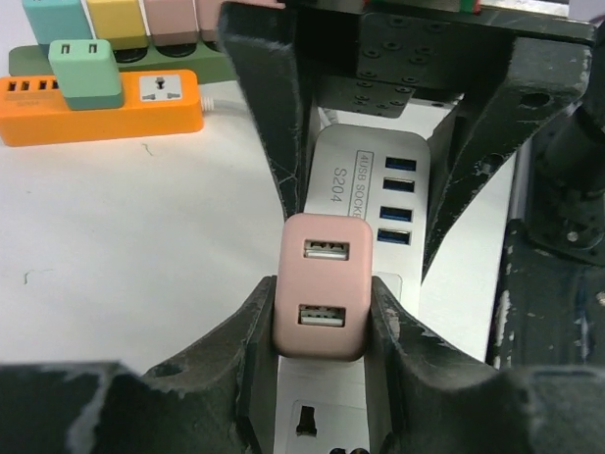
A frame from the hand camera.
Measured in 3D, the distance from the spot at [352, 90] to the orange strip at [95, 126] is 26.8 centimetres.
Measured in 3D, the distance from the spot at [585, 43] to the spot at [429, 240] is 8.7 centimetres.
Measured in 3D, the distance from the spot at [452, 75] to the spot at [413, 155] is 4.2 centimetres.
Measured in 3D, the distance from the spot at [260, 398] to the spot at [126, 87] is 34.1 centimetres.
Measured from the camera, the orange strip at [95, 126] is 35.6 centimetres away.
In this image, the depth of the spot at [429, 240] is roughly 16.9 centimetres.
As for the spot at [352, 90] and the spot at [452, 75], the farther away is the spot at [352, 90].
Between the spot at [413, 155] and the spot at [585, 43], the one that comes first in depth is the spot at [585, 43].
